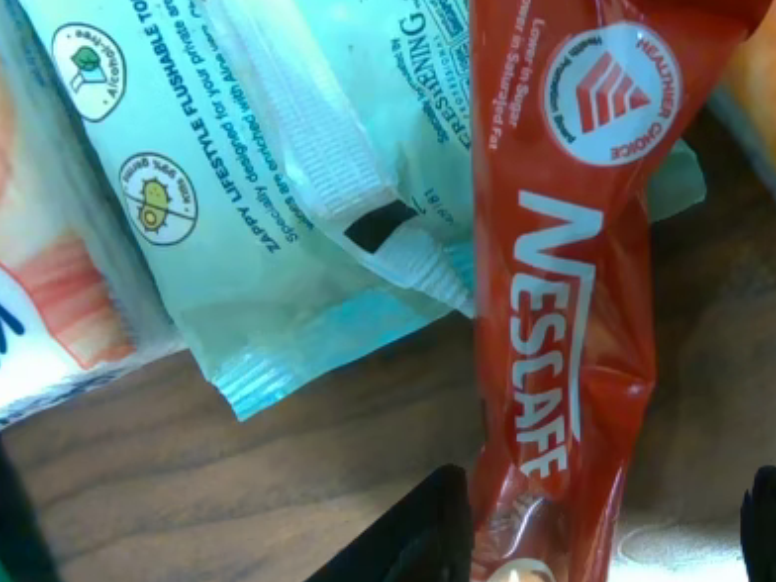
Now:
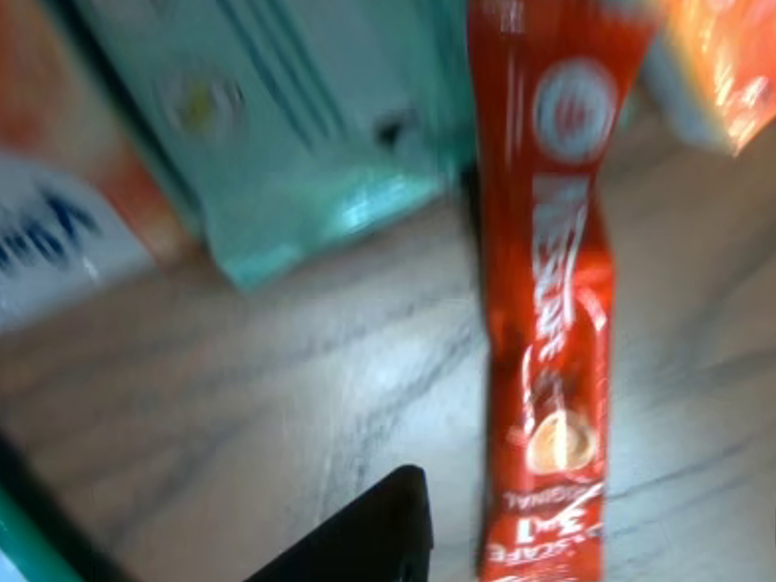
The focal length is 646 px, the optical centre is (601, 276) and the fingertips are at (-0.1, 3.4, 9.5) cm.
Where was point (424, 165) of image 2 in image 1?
[424, 267]
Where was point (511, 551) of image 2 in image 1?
out of view
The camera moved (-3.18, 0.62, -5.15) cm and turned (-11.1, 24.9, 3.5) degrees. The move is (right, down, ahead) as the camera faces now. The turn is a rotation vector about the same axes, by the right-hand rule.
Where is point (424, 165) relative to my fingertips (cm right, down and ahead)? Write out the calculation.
Same point in image 1: (424, 267)
Lens distortion: small
Without the rotation = (424, 267) rotated by (11.1, -24.9, -3.5) degrees = (39, 143)
Parallax in x = 39 − 424 = -385 px
Pixels from centre = 39 − 601 = -562 px
Depth = (focal length × move right − pixels from centre × move ahead) / parallax = (646 × (-3.18) − (-562) × (-5.15)) / (-385) = (-2054.28 − 2894.3) / (-385) = -4948.58 / (-385) = 12.9 cm
Right of the camera = (x − centre x) × depth / focal length = (424 − 601) × 12.9 / 646 = -3.5 cm
Down from the camera = (y − centre y) × depth / focal length = (165 − 276) × 12.9 / 646 = -2.2 cm
Offset = (right, down, depth) − fingertips = (-3.5, -2.2, 12.9) − (-0.1, 3.4, 9.5) = (-3.4, -5.6, 3.4) cm
Between the fingers? no
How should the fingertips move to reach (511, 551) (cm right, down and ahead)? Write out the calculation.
Same point in image 1: out of view, so can't triangulate
Depth by eye ≈ 16.4 cm
Right of the camera = (x − centre x) × depth / focal length = (511 − 601) × 16.4 / 646 = -2.3 cm
Down from the camera = (y − centre y) × depth / focal length = (551 − 276) × 16.4 / 646 = 7.0 cm
Offset = (right, down, depth) − fingertips = (-2.3, 7.0, 16.4) − (-0.1, 3.4, 9.5) = (-2.2, 3.6, 6.9) cm
Between the fingers? no
